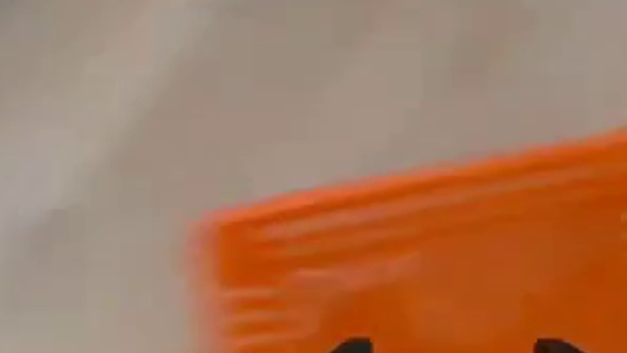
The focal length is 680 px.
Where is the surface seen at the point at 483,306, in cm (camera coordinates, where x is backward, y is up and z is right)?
(-21.7, -4.3, 5.7)

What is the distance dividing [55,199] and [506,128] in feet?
0.52

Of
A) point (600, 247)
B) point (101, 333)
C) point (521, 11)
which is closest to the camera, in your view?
point (600, 247)

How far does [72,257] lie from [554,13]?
0.636ft

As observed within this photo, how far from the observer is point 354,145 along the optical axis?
0.24 meters

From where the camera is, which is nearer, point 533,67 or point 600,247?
point 600,247

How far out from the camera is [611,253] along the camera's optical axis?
209 mm

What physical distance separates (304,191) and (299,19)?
6.2 cm

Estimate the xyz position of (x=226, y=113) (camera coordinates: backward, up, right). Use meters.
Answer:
(-0.247, 0.021, -0.030)

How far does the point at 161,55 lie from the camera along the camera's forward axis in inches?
9.91

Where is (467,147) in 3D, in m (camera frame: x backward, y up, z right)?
(-0.242, 0.010, 0.056)

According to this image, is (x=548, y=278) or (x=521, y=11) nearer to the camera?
(x=548, y=278)

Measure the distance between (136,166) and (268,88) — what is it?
53mm

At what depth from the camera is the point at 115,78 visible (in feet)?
0.82

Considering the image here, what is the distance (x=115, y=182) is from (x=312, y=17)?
0.297ft

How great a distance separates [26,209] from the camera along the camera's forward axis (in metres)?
0.24

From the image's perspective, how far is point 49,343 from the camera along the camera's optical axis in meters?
0.23

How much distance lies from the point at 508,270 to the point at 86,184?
0.15 metres

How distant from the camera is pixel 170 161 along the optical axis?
24.4 centimetres

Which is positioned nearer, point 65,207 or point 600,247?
point 600,247

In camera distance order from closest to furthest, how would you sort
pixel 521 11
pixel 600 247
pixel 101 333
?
pixel 600 247, pixel 101 333, pixel 521 11

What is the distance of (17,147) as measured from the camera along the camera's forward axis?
0.25 metres

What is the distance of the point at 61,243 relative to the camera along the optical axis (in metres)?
0.24
